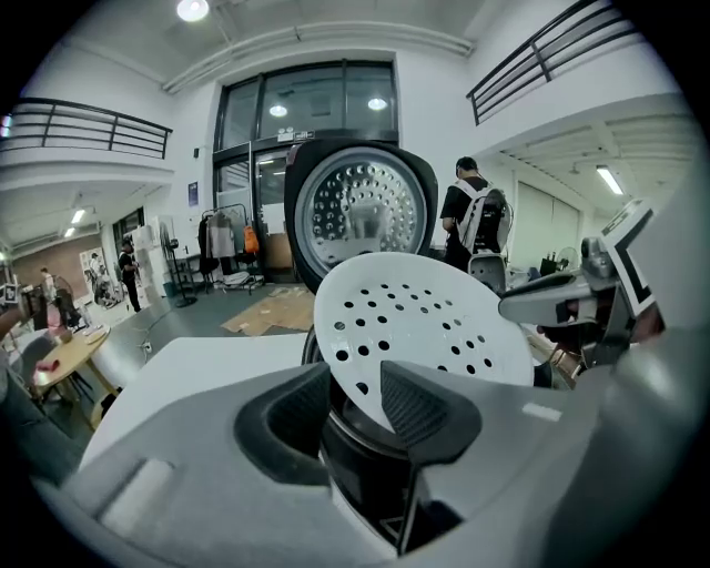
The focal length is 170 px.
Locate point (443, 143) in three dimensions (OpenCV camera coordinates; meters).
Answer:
(1.420, -2.183, 1.998)

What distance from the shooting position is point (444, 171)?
2.16m

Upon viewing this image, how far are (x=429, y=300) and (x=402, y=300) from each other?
0.03 metres

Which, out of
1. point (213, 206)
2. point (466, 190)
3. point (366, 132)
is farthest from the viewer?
point (213, 206)

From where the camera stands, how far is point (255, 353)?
42.3 cm

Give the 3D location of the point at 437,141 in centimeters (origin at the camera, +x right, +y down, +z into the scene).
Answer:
(132.5, -220.5, 199.5)

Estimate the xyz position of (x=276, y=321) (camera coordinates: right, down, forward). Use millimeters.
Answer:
(-911, 470, 1876)

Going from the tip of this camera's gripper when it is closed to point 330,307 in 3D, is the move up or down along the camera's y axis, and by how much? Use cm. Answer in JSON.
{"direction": "up", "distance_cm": 3.3}

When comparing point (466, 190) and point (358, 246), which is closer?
point (358, 246)

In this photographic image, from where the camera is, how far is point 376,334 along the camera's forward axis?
0.444 ft

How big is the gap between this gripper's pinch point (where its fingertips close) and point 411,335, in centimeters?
5.3

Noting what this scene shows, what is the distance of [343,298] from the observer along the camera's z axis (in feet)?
0.47

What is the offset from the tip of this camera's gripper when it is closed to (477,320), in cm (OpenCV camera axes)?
(11.6, -1.5, 3.3)

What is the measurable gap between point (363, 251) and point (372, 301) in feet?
0.47

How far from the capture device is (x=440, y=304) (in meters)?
0.16

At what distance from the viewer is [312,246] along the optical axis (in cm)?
24.4

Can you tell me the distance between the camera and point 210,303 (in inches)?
87.38

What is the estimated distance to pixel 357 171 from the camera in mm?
220

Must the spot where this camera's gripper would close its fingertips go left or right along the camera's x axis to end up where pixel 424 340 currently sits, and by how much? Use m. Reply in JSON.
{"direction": "right", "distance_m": 0.055}

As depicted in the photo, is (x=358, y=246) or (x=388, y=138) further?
(x=388, y=138)

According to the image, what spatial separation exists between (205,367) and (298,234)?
461mm

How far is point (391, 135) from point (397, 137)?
11.1cm

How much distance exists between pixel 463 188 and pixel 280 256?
114.95 inches

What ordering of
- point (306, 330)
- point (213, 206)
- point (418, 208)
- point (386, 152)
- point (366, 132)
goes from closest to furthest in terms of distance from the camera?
point (386, 152) → point (418, 208) → point (306, 330) → point (366, 132) → point (213, 206)

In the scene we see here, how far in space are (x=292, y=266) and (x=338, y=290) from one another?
10.166 ft

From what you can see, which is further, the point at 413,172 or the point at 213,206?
the point at 213,206

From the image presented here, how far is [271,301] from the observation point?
2.37 m
